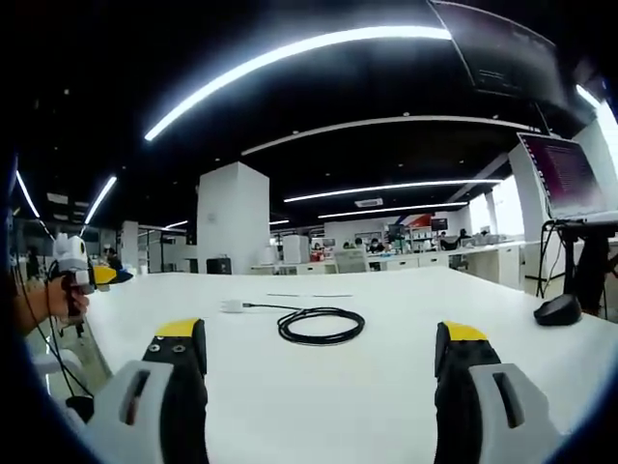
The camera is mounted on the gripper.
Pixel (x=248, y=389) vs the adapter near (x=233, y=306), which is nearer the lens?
Pixel (x=248, y=389)
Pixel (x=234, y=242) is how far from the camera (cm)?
Approx. 313.9 centimeters
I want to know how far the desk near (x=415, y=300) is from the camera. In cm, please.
Approx. 45.5 centimeters
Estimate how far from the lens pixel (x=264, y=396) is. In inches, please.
Approx. 5.8 inches
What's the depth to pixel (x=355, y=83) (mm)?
Approx. 1941 millimeters
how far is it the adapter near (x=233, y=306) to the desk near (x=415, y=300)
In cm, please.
Approx. 45.9 centimeters
